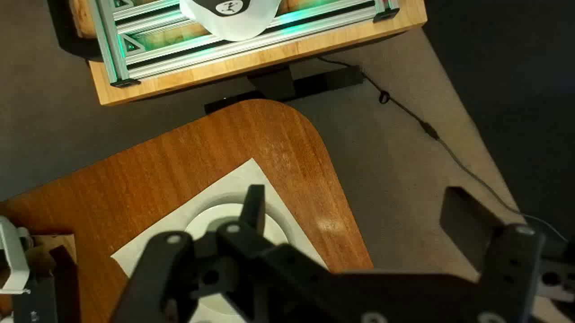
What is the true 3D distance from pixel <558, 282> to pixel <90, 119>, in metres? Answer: 1.640 metres
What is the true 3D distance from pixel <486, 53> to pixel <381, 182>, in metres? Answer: 0.657 metres
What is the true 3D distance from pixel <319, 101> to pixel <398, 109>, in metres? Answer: 0.329 metres
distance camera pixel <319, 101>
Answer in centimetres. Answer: 138.2 centimetres
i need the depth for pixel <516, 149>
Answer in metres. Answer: 1.343 metres
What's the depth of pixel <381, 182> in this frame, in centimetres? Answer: 140.0 centimetres
